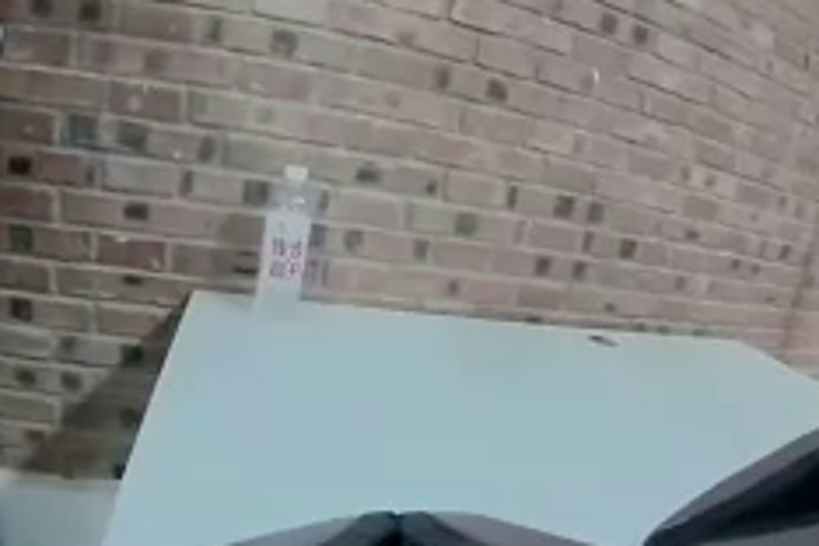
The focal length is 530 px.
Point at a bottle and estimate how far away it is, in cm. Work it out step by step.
Pixel: (285, 260)
Edge pixels: (277, 305), (297, 166)
Apparent size = sqrt((297 - 277)^2 + (305 - 166)^2) = 140 px
True size ≈ 19.5 cm
Distance from the camera = focal length * true size / apparent size = 530 * 19.5 / 140 = 73.8 cm
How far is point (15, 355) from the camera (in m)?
0.747
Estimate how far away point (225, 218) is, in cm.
78.8
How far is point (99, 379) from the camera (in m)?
0.795
